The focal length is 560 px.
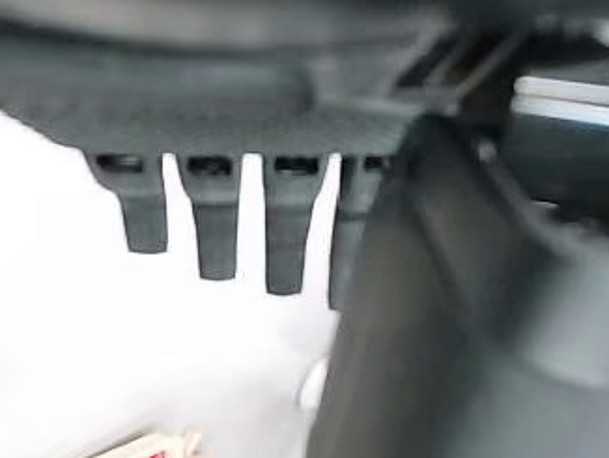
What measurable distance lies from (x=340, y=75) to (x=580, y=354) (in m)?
0.036

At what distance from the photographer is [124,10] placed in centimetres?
5.3

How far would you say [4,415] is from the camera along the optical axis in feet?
2.881

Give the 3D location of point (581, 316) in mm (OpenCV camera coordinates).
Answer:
(22, 7, 48)

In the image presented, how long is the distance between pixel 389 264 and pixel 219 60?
2.7cm

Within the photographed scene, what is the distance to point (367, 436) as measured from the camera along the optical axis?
6.1 cm

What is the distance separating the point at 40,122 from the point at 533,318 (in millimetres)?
67

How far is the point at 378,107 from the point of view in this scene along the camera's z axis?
72 millimetres

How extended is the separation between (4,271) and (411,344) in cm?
88.1

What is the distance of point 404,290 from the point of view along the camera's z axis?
5.9 cm

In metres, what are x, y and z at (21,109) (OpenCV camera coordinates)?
(-0.036, -0.015, 0.072)

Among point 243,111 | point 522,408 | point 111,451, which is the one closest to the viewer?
point 522,408

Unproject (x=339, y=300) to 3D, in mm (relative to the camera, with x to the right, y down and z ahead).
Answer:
(9, 18, 143)

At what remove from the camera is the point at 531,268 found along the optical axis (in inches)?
1.93

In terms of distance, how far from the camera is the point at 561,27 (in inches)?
2.19

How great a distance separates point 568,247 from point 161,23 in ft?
0.131

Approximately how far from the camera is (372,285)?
6.4 centimetres

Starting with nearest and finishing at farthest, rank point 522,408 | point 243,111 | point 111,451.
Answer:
point 522,408, point 243,111, point 111,451

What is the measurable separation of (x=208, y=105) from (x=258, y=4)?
2.0cm

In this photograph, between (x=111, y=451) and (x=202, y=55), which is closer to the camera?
(x=202, y=55)

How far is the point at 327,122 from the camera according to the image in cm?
7.8
